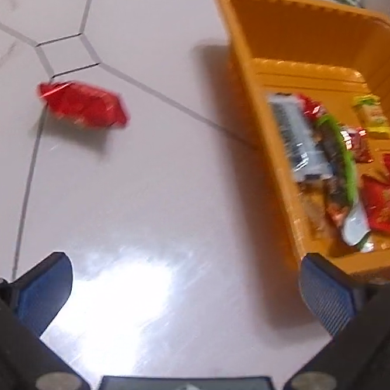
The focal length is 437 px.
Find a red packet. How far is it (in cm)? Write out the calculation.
Position in the image: (85, 104)
Edges: (38, 94), (127, 116)
Apparent size = sqrt((127 - 38)^2 + (116 - 94)^2) = 92 px
Actual size: about 7.0 cm
Distance = focal length * actual size / apparent size = 437 * 7.0 / 92 = 33.2 cm
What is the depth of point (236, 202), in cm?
32.5
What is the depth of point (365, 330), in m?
0.074
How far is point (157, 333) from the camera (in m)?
0.254
